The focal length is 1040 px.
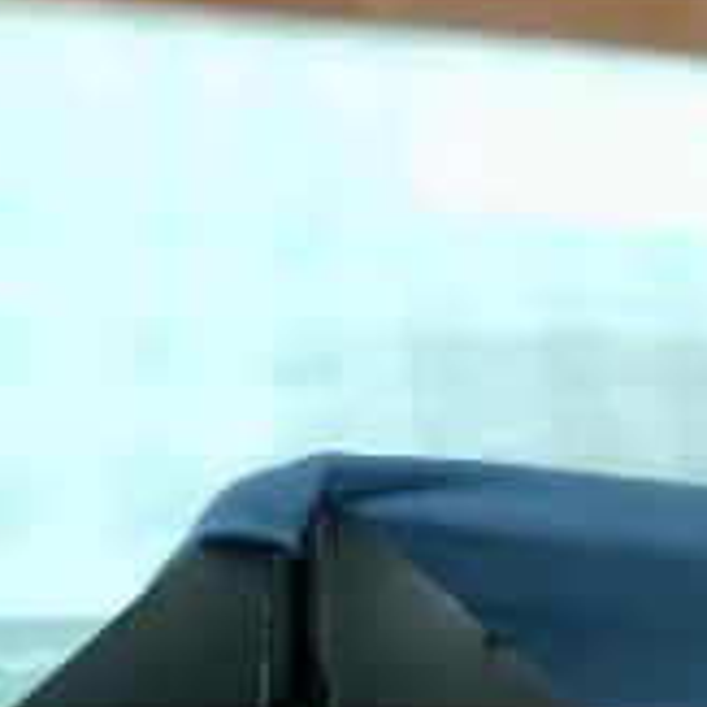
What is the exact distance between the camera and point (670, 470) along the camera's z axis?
0.58 meters

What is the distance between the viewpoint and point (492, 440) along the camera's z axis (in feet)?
1.82

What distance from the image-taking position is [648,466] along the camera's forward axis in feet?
1.89

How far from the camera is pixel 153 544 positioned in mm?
477

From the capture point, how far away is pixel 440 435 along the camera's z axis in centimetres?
54.8

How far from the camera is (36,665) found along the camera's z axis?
44.1cm
